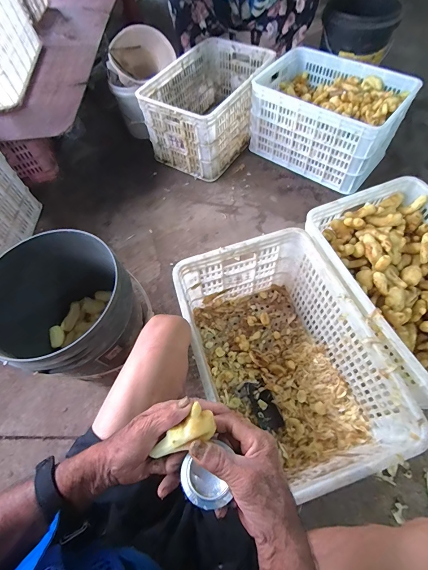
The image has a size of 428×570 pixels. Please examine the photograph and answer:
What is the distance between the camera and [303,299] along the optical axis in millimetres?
844

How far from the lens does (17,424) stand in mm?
830

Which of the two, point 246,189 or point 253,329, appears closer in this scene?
point 253,329

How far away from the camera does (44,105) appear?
3.715ft

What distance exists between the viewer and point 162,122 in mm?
1149

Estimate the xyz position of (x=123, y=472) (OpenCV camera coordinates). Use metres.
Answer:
(-0.102, 0.210, 0.319)

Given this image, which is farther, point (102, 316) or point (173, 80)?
point (173, 80)

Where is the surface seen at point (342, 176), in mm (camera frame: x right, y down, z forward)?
(511, -431, 1131)

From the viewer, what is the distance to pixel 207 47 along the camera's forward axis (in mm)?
1324

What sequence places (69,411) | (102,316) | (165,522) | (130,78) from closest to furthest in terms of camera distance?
(165,522)
(102,316)
(69,411)
(130,78)

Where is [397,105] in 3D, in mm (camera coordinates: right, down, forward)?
(662, -649, 1031)

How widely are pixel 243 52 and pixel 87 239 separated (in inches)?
48.15

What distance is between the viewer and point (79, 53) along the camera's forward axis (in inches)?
50.29

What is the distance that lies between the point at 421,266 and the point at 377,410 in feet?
1.386

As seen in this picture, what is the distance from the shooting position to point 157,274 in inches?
40.74

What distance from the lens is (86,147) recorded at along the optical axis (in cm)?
142.7

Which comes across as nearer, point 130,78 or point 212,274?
point 212,274

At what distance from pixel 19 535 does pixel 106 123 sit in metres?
1.660

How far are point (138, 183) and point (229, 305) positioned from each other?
0.727 meters

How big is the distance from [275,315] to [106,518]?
68.9 cm

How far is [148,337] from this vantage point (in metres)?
0.528

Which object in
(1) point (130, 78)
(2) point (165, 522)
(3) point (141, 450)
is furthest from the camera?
(1) point (130, 78)

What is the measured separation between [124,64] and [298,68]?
0.774 metres
